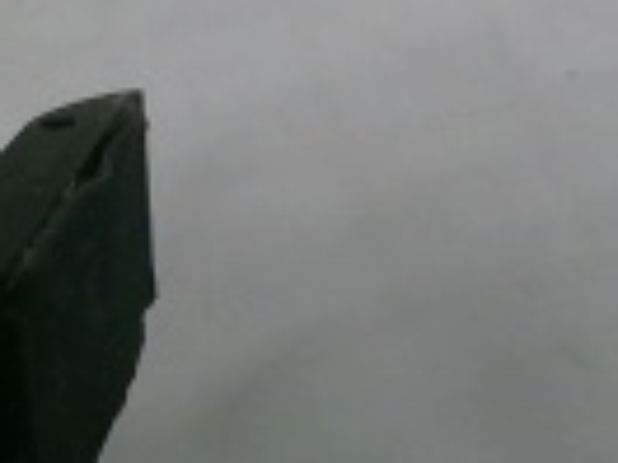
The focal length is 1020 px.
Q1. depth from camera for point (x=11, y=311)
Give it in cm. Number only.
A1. 6.9

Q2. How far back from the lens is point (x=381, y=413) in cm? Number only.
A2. 12.3

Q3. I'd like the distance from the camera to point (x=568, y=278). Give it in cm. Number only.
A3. 13.0

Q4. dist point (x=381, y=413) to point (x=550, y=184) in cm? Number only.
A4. 3.9

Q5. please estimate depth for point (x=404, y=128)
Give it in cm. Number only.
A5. 14.0

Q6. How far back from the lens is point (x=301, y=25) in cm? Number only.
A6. 14.8

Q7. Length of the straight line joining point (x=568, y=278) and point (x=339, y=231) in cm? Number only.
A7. 3.0

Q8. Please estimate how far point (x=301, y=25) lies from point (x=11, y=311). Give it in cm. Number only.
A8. 8.9

